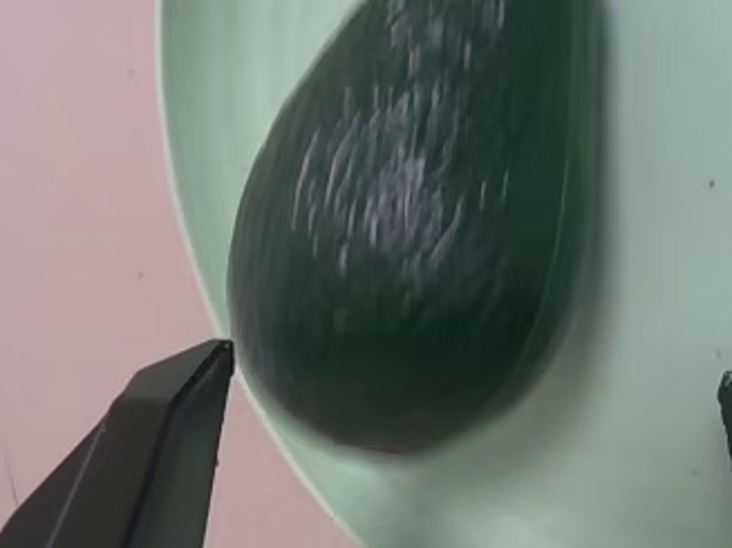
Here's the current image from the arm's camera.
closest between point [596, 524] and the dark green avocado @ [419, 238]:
The dark green avocado @ [419, 238].
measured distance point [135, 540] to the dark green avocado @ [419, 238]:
44 mm.
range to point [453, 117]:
100 mm.
